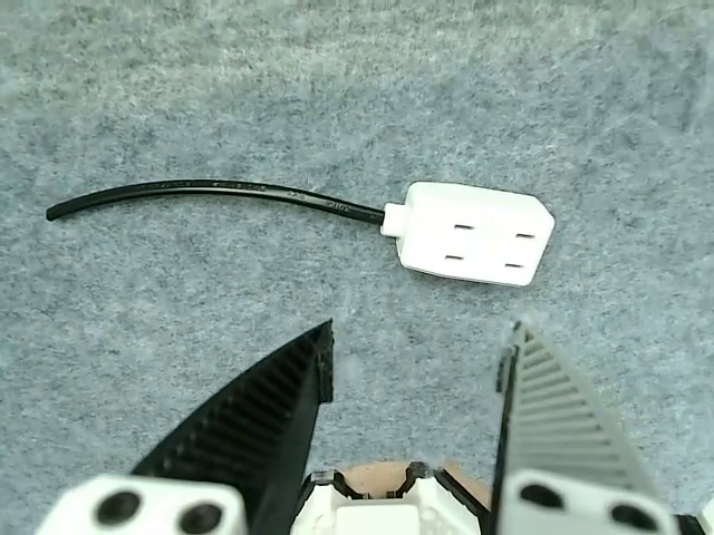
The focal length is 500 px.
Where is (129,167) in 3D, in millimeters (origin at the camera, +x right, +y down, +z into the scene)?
(-80, -35, 177)

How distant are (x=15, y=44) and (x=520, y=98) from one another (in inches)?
6.30

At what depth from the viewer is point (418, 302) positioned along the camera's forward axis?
208mm

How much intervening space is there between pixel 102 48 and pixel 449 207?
0.393ft

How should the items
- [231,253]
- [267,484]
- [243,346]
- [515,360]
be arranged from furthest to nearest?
[243,346] → [231,253] → [515,360] → [267,484]

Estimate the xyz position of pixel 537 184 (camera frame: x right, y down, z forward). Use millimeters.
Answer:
(64, -30, 179)

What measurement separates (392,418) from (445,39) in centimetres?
16.9

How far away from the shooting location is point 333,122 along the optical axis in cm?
16.8

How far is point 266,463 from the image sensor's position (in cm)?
8.8

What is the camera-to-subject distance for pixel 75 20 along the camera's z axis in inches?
6.00

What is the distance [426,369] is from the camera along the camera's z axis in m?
0.227

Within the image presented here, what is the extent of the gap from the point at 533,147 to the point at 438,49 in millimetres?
47

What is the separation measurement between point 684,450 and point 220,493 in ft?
0.871

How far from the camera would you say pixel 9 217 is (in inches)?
7.40

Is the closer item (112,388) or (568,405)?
(568,405)

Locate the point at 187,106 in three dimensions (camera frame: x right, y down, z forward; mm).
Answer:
(-55, -53, 166)

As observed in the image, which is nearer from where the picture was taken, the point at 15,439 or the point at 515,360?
the point at 515,360

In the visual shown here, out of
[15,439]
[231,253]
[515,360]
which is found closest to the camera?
[515,360]

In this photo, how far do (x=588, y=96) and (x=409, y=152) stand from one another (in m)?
0.059

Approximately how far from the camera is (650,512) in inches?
2.78

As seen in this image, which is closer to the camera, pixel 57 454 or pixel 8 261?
pixel 8 261

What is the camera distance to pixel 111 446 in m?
0.258

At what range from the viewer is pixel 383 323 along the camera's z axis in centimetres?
21.4
